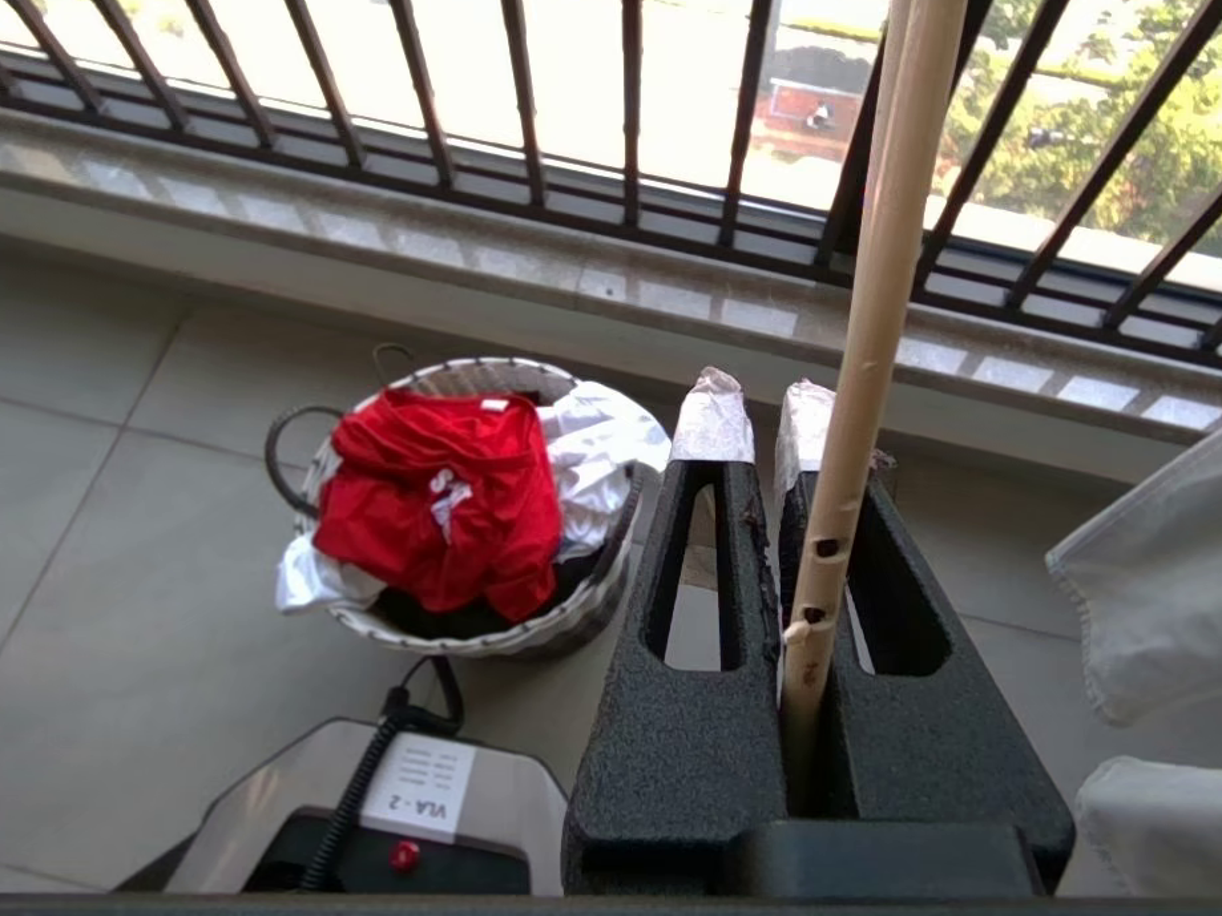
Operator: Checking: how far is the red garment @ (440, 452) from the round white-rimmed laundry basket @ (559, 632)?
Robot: 246 millimetres.
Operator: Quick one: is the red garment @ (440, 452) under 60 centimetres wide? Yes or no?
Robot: Yes.
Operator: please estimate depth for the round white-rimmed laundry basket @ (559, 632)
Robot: 991 millimetres.
